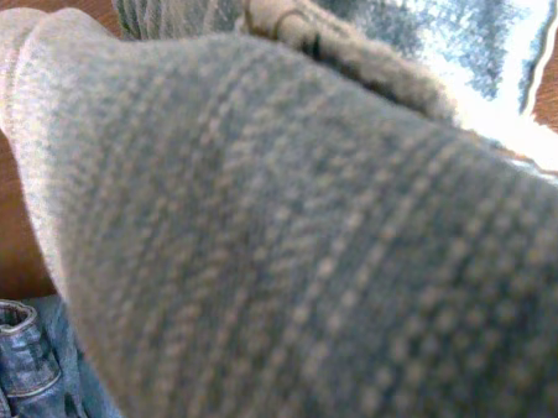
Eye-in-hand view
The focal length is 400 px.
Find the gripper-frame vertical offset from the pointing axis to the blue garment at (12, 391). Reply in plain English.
The TCP, moving up or down in the end effector's frame to center on the blue garment at (12, 391), needs to go 10.6 cm down.
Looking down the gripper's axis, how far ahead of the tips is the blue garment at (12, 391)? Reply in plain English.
In the pointing direction, the distance still to close between the jaws and the blue garment at (12, 391) is 8.4 cm.
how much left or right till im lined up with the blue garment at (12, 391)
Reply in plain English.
The side-to-side move that centers the gripper on the blue garment at (12, 391) is 16.7 cm left.
